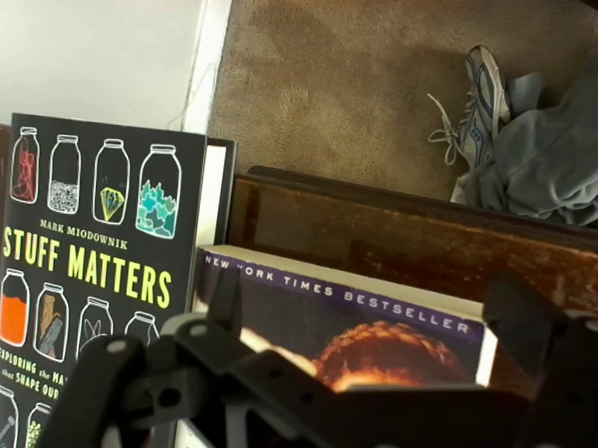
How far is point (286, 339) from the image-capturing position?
0.658 feet

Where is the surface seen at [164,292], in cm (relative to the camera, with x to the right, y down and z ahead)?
(-6.6, 3.4, 22.4)

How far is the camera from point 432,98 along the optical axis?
3.258ft

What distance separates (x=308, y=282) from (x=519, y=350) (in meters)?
0.083

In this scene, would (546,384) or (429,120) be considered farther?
(429,120)

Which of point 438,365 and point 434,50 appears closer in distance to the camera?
point 438,365

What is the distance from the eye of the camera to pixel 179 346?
0.360ft

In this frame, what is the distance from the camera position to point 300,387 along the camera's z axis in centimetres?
8.8

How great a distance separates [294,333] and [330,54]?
994mm

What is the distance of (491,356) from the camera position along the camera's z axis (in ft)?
0.556

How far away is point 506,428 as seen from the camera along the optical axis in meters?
0.087

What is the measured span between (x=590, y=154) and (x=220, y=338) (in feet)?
2.492

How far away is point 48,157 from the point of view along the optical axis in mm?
256

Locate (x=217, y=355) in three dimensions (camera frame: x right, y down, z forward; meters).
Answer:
(-0.019, 0.030, 0.104)

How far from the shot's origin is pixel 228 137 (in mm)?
1218

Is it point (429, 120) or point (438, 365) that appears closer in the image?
point (438, 365)

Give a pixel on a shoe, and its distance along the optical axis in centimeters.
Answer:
[484,104], 85.5 centimeters

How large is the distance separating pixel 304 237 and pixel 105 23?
2.790 ft
